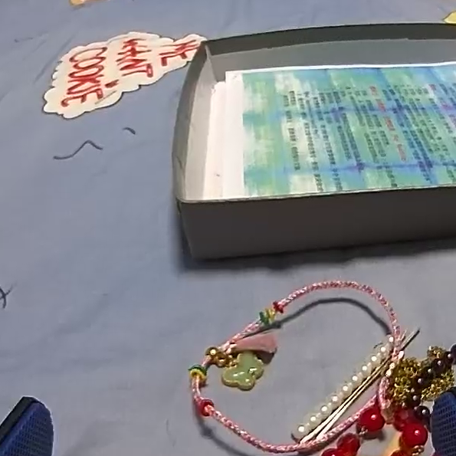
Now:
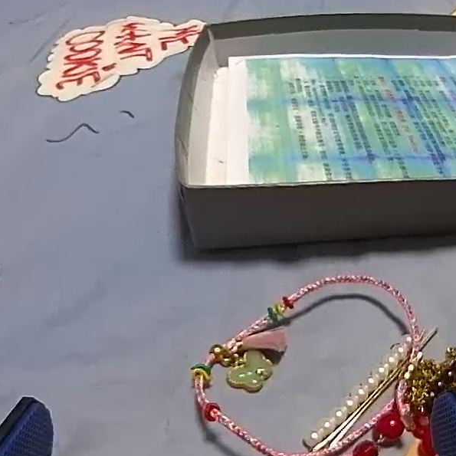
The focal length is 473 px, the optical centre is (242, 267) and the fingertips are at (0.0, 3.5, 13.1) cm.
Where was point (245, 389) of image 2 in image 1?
[238, 388]
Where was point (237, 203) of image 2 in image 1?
[231, 216]
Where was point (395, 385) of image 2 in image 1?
[377, 382]
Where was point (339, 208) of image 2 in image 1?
[328, 218]
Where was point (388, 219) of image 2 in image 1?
[375, 226]
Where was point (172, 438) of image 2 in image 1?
[172, 435]
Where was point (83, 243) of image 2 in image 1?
[89, 256]
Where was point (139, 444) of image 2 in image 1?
[142, 441]
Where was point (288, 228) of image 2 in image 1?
[279, 238]
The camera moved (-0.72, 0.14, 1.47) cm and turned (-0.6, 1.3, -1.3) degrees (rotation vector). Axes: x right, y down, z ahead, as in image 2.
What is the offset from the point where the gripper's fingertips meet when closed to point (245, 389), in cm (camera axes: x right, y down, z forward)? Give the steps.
In image 1: (238, 388)
Lens distortion: small
Corrected for the turn = (238, 388) rotated by (0.6, -1.3, 1.3) degrees = (225, 383)
Disparity in x = 225 − 245 = -20 px
Pixels from centre = 225 − 242 = -17 px
Depth = (focal length × move right − pixels from centre × move ahead) / disparity = (473 × (-0.72) − (-17) × 1.47) / (-20) = (-340.56 − (-24.99)) / (-20) = -315.57 / (-20) = 15.8 cm
Right of the camera = (x − centre x) × depth / focal length = (245 − 242) × 15.8 / 473 = 0.1 cm
Down from the camera = (y − centre y) × depth / focal length = (389 − 267) × 15.8 / 473 = 4.1 cm
Offset = (right, down, depth) − fingertips = (0.1, 4.1, 15.8) − (0.0, 3.5, 13.1) = (0.1, 0.6, 2.7) cm
Would the fingertips close on that exact spot? no
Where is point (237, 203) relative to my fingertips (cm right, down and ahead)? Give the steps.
In image 1: (231, 216)
Lens distortion: small
Corrected for the turn = (231, 216) rotated by (0.6, -1.3, 1.3) degrees = (221, 211)
Disparity in x = 221 − 237 = -16 px
Pixels from centre = 221 − 242 = -21 px
Depth = (focal length × move right − pixels from centre × move ahead) / disparity = (473 × (-0.72) − (-21) × 1.47) / (-16) = (-340.56 − (-30.87)) / (-16) = -309.69 / (-16) = 19.4 cm
Right of the camera = (x − centre x) × depth / focal length = (237 − 242) × 19.4 / 473 = -0.2 cm
Down from the camera = (y − centre y) × depth / focal length = (203 − 267) × 19.4 / 473 = -2.6 cm
Offset = (right, down, depth) − fingertips = (-0.2, -2.6, 19.4) − (0.0, 3.5, 13.1) = (-0.2, -6.1, 6.3) cm
Would the fingertips close on that exact spot? no
